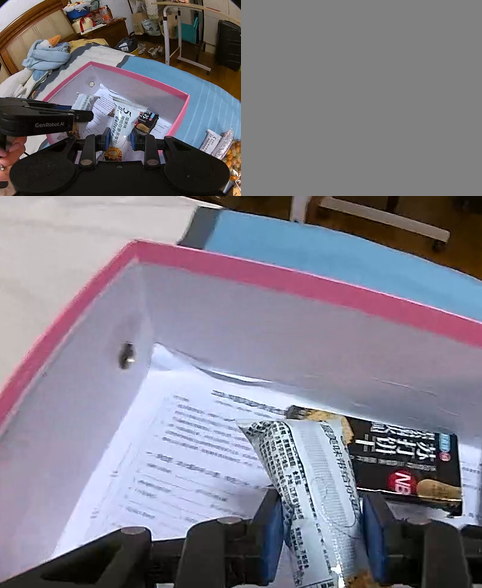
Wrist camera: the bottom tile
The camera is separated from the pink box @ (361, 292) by 216 millimeters.
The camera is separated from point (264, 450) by 149 millimeters.
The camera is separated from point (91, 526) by 249 millimeters.
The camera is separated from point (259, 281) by 235 millimeters.
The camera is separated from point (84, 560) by 89 millimeters.
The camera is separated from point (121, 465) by 274 millimeters.
